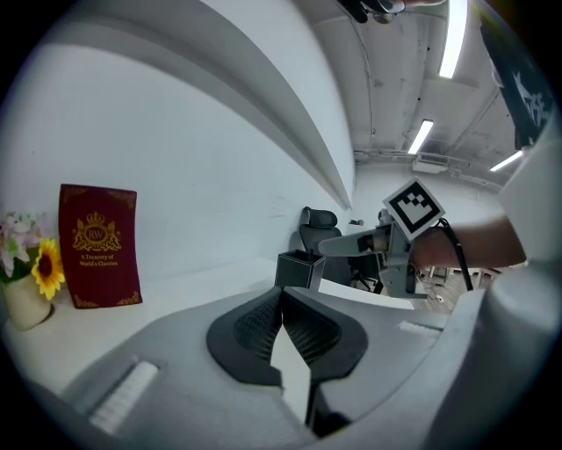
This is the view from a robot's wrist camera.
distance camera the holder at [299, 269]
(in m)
0.264

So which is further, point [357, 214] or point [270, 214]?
point [357, 214]

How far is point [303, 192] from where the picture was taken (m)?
0.956

